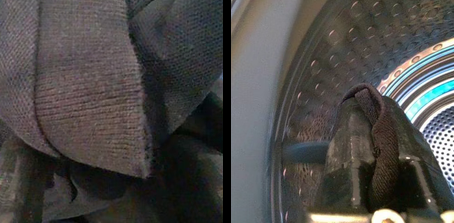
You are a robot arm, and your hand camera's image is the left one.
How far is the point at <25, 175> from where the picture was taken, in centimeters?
6.6 centimeters.
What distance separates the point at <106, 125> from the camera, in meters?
0.063 meters.
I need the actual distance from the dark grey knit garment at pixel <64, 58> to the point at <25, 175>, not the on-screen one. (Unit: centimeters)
2.9 centimeters.
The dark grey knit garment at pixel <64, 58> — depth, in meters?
0.063 meters.
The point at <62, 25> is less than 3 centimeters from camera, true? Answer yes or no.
No.
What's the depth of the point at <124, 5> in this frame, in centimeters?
6.9 centimeters.
